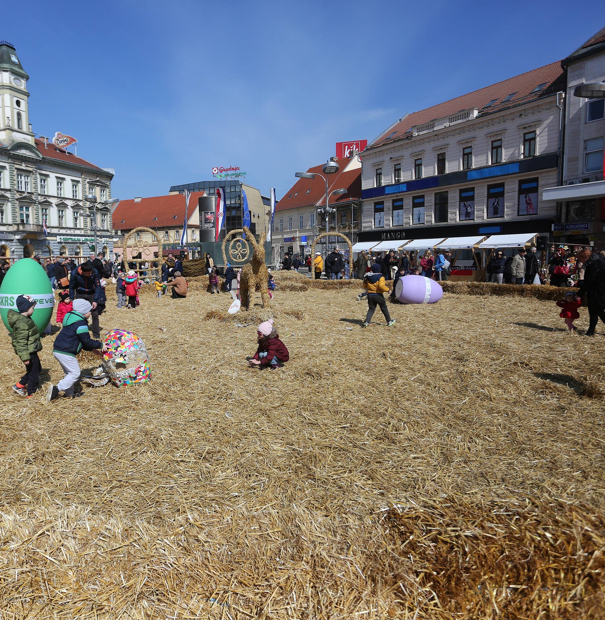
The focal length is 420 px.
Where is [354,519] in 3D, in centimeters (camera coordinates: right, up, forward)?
(38, -153, 307)

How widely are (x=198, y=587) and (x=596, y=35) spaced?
3352 cm

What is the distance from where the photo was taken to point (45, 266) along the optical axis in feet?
70.5

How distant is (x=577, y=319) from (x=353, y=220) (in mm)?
35442

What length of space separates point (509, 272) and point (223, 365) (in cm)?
1503

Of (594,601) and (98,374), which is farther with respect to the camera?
(98,374)

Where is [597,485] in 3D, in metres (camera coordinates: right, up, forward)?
(2.28, -1.36, 3.27)

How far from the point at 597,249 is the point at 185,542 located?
92.0 feet

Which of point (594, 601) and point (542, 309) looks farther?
point (542, 309)

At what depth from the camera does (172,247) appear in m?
59.7

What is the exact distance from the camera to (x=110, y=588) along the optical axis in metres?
2.62

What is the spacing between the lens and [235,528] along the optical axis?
305 cm

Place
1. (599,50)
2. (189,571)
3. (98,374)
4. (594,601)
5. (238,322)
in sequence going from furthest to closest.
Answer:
(599,50) → (238,322) → (98,374) → (189,571) → (594,601)

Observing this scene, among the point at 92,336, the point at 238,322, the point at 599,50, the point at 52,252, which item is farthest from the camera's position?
the point at 52,252

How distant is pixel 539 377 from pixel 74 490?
19.8 ft

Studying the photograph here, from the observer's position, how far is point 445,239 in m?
29.4

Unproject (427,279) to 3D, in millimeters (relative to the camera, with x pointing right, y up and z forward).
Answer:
(4415, 1091, 14938)

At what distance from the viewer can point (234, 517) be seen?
10.4 feet

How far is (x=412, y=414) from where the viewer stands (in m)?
5.05

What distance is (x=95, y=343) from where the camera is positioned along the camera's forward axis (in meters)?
5.97

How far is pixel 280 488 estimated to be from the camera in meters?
3.58

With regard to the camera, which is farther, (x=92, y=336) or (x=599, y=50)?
(x=599, y=50)

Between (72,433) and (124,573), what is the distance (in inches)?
105
